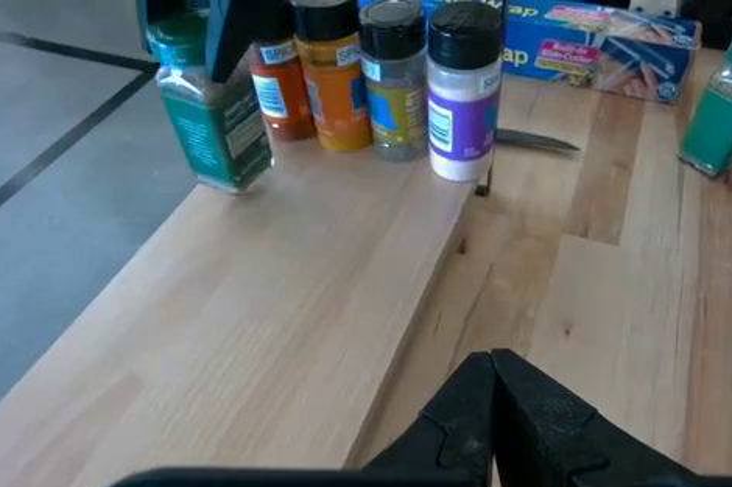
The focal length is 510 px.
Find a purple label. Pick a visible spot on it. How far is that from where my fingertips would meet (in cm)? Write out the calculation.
Where the fingertips would meet: pixel (484, 373), depth: about 11.0 cm
Purple label: pixel (468, 125), depth: about 33.0 cm
Forward = object depth - fingertip depth = 33.0 - 11.0 = 22.0 cm
Right of the fingertips: about 1.0 cm
Down from the fingertips: about -12.4 cm
Total distance = sqrt(forward^2 + right^2 + down^2) = sqrt(22.0^2 + 1.0^2 + (-12.4)^2) = 25.3 cm
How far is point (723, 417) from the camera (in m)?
0.306
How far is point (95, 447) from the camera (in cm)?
25.9
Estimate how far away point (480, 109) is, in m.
0.325
